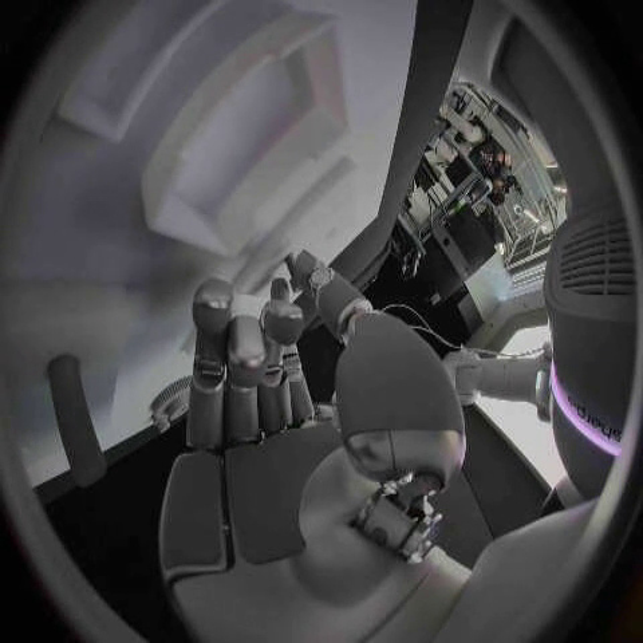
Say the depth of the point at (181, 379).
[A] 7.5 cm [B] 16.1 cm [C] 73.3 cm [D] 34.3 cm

B

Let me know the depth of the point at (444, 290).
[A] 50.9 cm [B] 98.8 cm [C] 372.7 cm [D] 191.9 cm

B

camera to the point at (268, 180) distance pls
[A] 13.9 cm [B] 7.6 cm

B

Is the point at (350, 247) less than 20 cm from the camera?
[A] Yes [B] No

B

